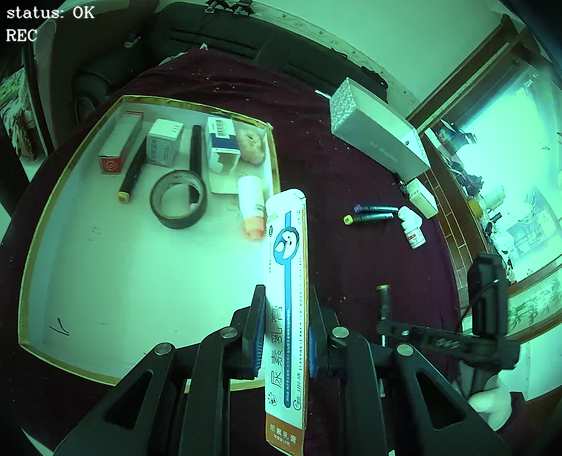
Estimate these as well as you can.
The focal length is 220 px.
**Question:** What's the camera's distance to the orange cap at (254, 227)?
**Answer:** ~21.7 centimetres.

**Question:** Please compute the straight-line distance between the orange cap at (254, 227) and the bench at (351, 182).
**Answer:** ~25.0 centimetres.

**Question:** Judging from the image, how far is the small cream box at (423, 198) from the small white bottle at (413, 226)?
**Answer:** ~17.4 centimetres.

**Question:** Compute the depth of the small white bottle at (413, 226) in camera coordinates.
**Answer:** ~38.5 centimetres.

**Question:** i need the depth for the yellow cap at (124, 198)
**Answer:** ~17.0 centimetres.

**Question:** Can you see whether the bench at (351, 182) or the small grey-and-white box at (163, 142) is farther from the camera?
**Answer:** The bench.

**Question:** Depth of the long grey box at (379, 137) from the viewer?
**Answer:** ~42.4 centimetres.

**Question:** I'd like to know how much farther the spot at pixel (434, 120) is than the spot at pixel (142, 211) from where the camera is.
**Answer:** ~88.4 centimetres.

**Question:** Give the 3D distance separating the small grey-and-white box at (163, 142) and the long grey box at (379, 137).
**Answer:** ~44.4 centimetres.

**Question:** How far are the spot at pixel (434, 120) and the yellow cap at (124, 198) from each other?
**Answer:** ~170.8 centimetres.

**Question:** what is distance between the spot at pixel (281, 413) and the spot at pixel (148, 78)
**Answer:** ~49.3 centimetres.

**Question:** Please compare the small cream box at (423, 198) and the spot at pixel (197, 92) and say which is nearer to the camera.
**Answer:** The spot at pixel (197, 92).

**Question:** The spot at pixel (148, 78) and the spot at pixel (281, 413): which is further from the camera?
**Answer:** The spot at pixel (148, 78).

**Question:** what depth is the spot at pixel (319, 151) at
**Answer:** ~38.7 centimetres.

